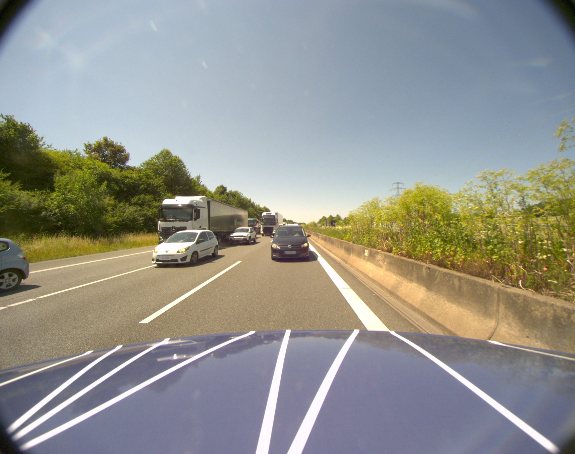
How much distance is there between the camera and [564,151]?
1.93 m

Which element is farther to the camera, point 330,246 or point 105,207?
point 105,207

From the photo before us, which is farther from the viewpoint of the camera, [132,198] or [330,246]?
[132,198]

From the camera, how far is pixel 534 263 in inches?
109

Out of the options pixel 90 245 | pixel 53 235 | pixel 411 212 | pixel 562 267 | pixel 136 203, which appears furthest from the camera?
pixel 136 203

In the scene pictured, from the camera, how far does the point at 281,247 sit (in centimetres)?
872

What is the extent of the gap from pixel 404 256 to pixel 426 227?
74 centimetres

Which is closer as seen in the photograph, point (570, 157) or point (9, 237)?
point (570, 157)

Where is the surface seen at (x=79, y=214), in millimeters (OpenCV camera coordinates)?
(-16619, -1181, 16062)

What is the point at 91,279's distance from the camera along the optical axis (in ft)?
23.1

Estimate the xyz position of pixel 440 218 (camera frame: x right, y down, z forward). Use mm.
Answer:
(3364, -243, 4470)

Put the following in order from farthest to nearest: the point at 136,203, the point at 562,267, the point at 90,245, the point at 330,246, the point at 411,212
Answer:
the point at 136,203, the point at 90,245, the point at 330,246, the point at 411,212, the point at 562,267

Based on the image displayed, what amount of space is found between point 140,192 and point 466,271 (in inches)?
1288

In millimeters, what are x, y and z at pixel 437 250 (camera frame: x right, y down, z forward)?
(2536, 363, 3431)

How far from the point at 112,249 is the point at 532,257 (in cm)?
2023

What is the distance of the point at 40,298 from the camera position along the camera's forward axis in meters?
5.13

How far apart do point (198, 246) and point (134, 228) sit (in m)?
17.3

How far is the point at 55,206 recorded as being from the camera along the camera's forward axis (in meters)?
16.0

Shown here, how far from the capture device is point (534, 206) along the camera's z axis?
202 cm

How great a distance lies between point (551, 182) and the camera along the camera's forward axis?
1972 millimetres

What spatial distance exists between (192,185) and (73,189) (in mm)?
23610

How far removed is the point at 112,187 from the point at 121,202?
1.82 meters

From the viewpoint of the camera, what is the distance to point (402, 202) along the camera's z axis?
200 inches
